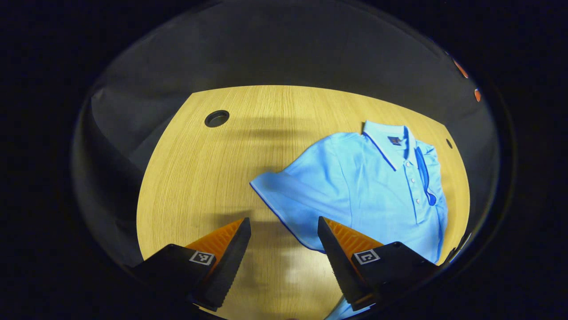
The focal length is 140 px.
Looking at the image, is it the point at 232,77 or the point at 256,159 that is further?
the point at 232,77

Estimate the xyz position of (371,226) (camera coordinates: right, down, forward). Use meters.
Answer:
(0.132, 0.108, 0.162)

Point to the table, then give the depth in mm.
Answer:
[199, 178], 195 mm

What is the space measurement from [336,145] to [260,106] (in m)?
0.176

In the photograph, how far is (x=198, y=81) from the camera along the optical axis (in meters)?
0.265

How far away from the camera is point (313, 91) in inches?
12.09

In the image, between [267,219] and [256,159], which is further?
[256,159]

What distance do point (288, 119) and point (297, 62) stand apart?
0.163 m

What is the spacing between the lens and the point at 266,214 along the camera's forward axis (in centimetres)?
17.6

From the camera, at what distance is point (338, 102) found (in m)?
0.292

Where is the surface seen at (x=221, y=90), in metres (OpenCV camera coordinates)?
(-0.164, -0.218, 0.305)

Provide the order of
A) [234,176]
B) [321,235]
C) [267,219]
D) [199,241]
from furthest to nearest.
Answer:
[234,176] > [267,219] > [321,235] > [199,241]

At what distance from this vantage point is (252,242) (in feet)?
0.514

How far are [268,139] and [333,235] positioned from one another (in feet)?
0.613

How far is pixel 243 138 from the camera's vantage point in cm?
23.3

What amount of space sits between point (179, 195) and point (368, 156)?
33.1 centimetres

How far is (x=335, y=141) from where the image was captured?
0.231m

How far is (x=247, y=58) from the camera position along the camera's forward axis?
22.3cm
